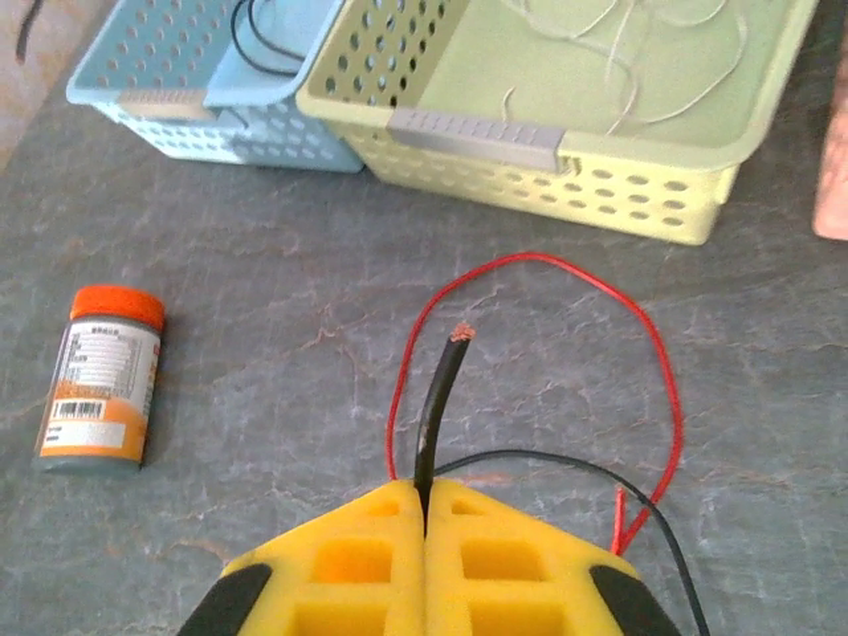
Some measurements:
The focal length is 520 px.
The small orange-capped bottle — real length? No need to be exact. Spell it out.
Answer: eleven centimetres
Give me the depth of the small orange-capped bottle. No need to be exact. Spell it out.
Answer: twenty-eight centimetres
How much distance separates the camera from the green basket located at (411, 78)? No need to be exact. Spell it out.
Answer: thirty-three centimetres
